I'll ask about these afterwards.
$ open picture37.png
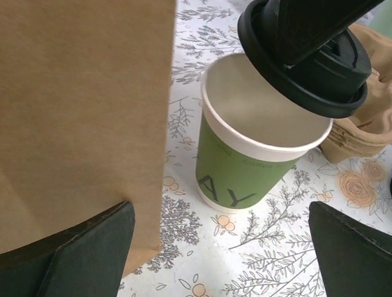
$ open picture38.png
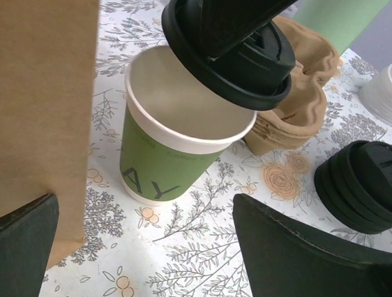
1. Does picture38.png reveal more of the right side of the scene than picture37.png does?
yes
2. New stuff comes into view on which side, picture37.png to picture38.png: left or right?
right
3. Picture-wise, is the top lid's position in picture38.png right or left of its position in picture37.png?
left
